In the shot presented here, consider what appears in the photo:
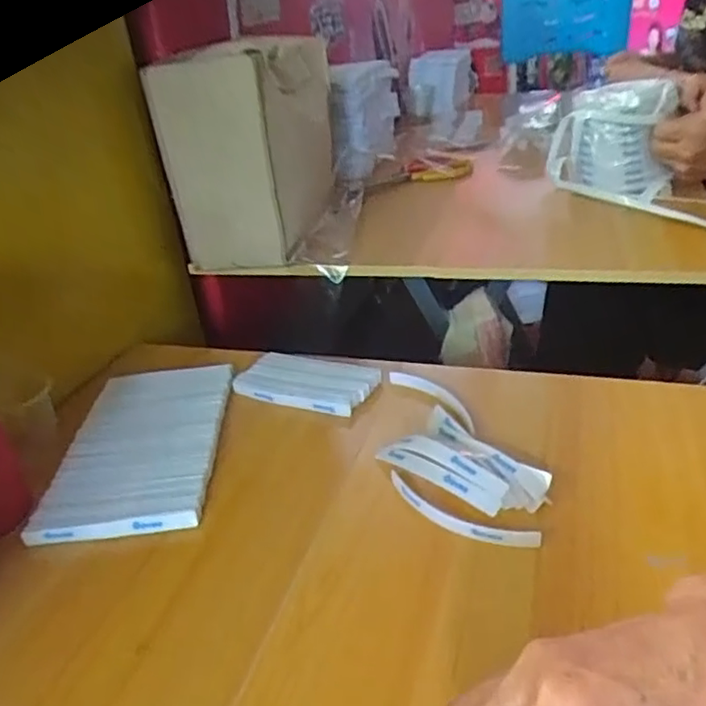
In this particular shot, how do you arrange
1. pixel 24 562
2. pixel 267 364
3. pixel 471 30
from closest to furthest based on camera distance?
pixel 24 562 < pixel 267 364 < pixel 471 30

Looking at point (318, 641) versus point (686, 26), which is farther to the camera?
point (686, 26)

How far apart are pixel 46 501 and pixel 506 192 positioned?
0.727 metres

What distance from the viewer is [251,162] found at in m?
0.684

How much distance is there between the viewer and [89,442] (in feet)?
1.730

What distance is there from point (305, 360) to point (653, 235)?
1.377 ft

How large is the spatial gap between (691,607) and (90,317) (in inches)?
29.48

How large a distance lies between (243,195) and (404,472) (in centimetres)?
38.6

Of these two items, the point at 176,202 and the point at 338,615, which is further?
the point at 176,202

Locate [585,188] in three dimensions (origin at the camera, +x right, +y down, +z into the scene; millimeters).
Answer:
(288, -203, 794)

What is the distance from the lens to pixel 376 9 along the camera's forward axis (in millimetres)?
1497

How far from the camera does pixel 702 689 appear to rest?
23.2cm

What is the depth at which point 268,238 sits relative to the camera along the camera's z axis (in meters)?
0.714

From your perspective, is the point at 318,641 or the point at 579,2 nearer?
the point at 318,641

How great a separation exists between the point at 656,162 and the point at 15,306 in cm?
80.0

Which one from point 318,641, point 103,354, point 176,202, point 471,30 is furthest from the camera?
point 471,30

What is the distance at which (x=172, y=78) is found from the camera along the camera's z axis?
0.653 meters

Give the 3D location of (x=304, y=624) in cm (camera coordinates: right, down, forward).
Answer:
(-2.8, 15.6, 37.0)

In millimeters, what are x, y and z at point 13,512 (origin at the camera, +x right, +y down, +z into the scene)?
(-256, 121, 483)

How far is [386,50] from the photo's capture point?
61.16 inches

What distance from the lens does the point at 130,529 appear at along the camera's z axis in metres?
0.441

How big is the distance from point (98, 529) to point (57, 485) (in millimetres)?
64

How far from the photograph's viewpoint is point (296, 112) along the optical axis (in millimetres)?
745
